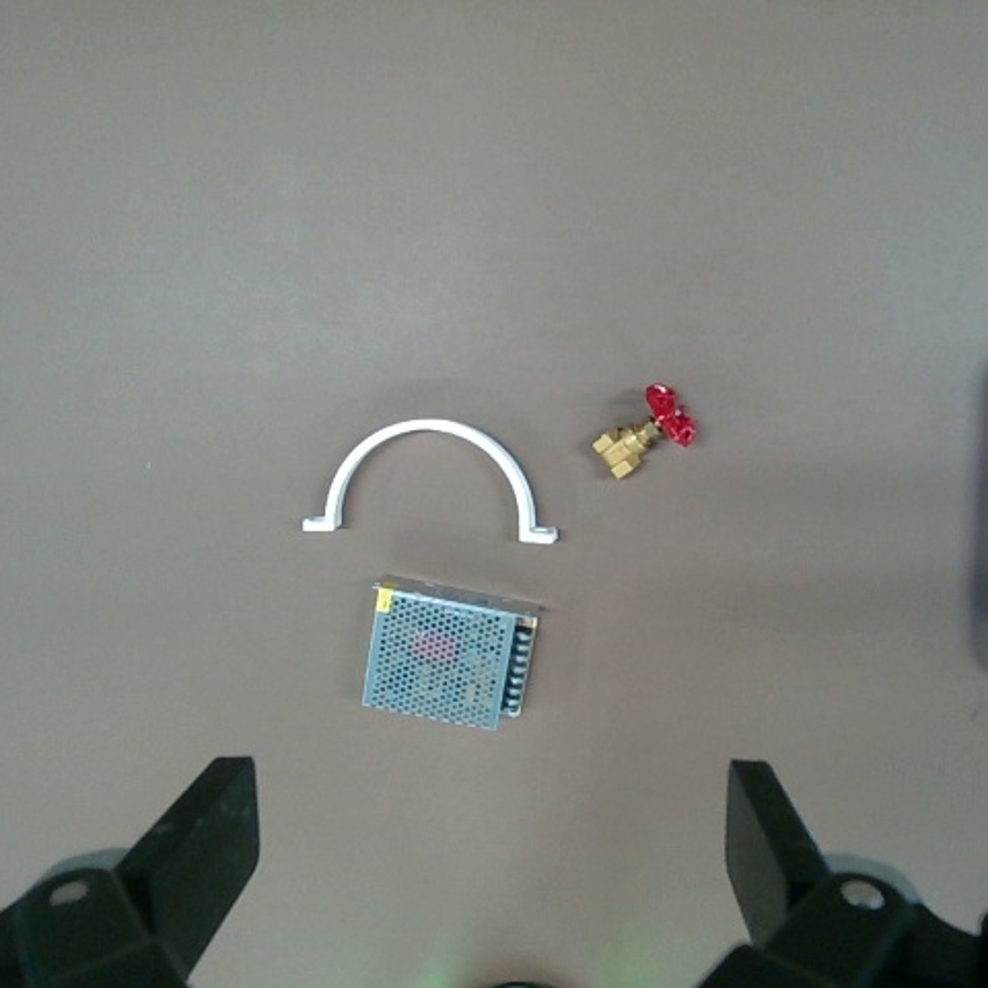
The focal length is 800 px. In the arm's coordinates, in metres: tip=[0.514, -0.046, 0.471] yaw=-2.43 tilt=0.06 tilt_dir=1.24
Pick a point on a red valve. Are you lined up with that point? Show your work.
Red valve: at (674, 420)
Spot straight below the gripper: (561, 509)
Offset right in the picture ≈ 0.084 m
Offset up in the picture ≈ 0.069 m
Picture right, in the arm's axes = (cos(yaw), sin(yaw)) = (cos(-2.43), sin(-2.43)) = (-0.757, -0.653)
Picture up, in the arm's axes = (-sin(yaw), cos(yaw)) = (0.653, -0.757)
Move = offset right × picture right + offset up × picture up = 0.084 × (-0.757, -0.653) + 0.069 × (0.653, -0.757) = (-0.019, -0.107) m
New position = tip + move = (0.514, -0.046) + (-0.019, -0.107) = (0.495, -0.153) m
Length of the move = √((-0.019)² + (-0.107)²) = 0.109 m
Lined up (within 0.02 m)? 0.109 ≥ 0.02, so no
